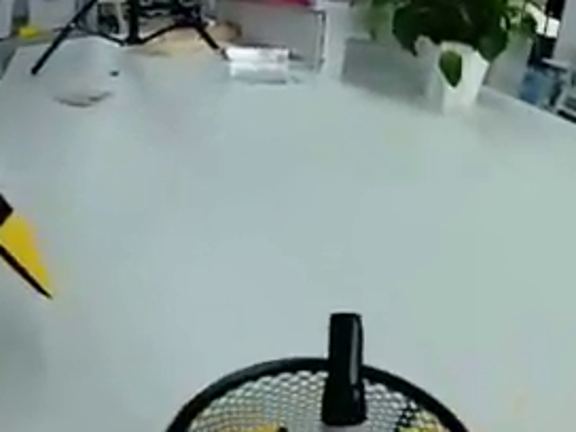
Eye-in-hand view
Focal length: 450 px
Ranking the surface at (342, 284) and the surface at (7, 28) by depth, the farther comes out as the surface at (7, 28).
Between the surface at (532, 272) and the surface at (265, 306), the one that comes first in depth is the surface at (265, 306).
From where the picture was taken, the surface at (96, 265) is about 31.3 cm away.
